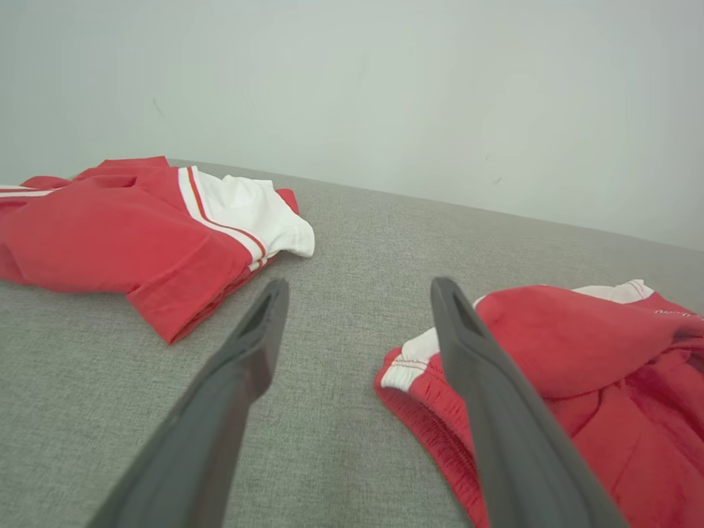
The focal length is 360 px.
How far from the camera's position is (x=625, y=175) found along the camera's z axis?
611mm

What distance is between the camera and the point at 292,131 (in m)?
0.585

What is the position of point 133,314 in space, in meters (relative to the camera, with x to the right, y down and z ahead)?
(-0.136, 0.031, 0.218)

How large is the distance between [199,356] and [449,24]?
1.811 ft

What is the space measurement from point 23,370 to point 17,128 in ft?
2.054

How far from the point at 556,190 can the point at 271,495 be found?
66.7 centimetres

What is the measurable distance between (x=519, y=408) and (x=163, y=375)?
0.187m

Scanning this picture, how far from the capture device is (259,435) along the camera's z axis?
0.565 feet

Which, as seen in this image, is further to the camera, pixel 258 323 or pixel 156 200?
pixel 156 200

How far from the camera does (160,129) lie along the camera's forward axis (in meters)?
0.584

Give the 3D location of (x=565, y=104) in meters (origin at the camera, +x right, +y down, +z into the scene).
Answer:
(0.341, -0.255, 0.558)

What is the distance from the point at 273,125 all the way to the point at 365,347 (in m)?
0.471

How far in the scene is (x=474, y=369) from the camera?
75 millimetres

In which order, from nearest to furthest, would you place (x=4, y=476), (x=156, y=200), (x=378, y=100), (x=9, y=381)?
(x=4, y=476) → (x=9, y=381) → (x=156, y=200) → (x=378, y=100)

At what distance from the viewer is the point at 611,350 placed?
0.640ft

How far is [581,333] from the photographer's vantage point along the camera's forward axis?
0.199 metres

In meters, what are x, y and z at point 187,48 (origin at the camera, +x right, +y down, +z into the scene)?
(-0.244, -0.320, 0.528)

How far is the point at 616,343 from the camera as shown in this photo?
196 millimetres

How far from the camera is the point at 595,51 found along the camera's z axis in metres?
0.520

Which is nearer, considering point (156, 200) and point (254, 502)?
point (254, 502)

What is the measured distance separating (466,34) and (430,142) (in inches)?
6.14

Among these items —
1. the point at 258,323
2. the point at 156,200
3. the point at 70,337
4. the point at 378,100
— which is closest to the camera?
the point at 258,323

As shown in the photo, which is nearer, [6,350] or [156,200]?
[6,350]
